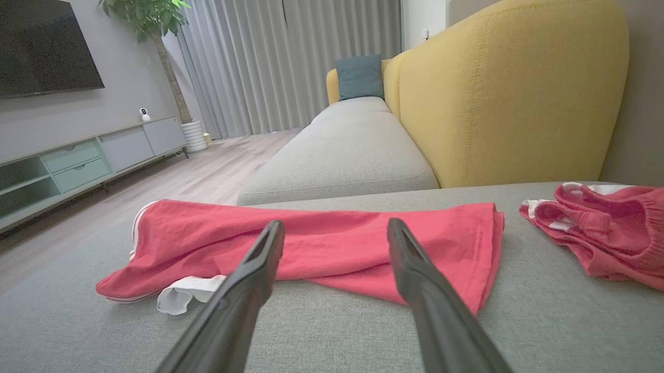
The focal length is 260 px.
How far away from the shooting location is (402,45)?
3086mm

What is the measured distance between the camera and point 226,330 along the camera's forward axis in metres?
0.063

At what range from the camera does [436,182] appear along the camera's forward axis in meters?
0.656

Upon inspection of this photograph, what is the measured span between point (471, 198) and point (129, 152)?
284.3cm

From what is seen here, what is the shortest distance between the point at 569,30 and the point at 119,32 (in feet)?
12.088

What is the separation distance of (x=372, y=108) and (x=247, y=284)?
5.967 feet

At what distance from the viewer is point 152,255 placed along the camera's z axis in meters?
0.290

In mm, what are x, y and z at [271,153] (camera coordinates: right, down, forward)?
(-624, -560, 2615)

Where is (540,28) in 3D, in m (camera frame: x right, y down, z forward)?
(0.358, -0.310, 0.418)

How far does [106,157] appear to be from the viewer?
2.060 m

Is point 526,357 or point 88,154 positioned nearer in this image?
point 526,357

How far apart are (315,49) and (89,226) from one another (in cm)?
313.0

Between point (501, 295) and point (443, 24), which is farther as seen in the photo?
point (443, 24)

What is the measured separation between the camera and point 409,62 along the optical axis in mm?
1083

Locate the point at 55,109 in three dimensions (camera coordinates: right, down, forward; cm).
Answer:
(-227.7, -80.9, 197.7)

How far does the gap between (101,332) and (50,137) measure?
2720 mm

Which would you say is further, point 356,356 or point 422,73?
point 422,73

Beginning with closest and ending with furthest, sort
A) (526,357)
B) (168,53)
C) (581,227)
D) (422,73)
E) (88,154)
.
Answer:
(526,357)
(581,227)
(422,73)
(88,154)
(168,53)

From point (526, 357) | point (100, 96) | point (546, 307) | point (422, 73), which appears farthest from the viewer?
point (100, 96)

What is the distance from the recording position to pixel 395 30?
315.4 centimetres

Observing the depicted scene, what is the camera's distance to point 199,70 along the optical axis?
3.590 m

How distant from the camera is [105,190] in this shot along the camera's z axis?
7.521 ft

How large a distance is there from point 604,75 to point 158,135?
3204 millimetres
